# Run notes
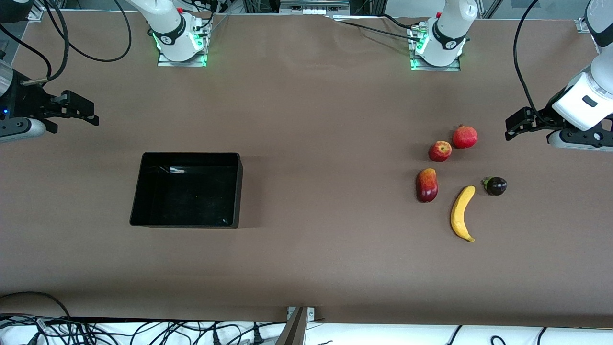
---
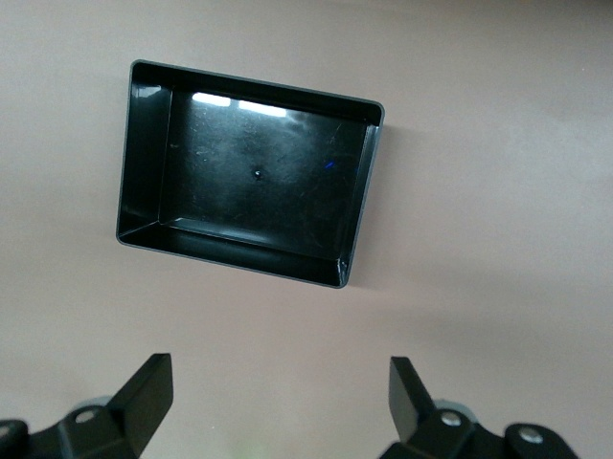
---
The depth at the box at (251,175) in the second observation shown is 580 mm.
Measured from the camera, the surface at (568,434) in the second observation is 613 mm away.
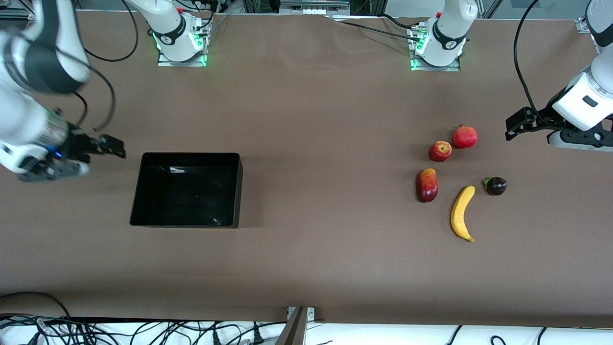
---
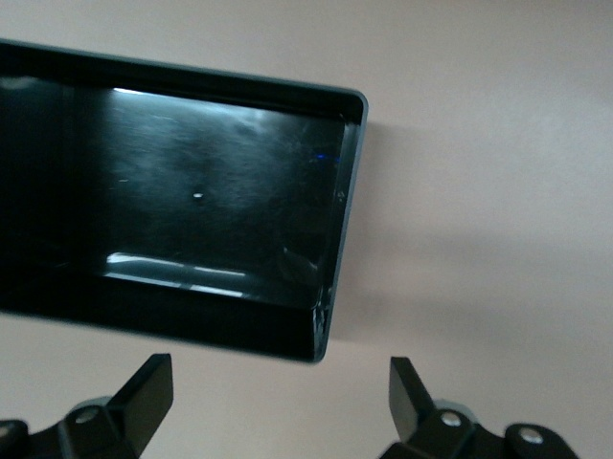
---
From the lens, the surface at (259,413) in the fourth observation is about 478 mm away.
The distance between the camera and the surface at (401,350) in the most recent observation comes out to 451 mm.
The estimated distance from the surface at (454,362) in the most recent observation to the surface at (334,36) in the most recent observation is 401 mm.
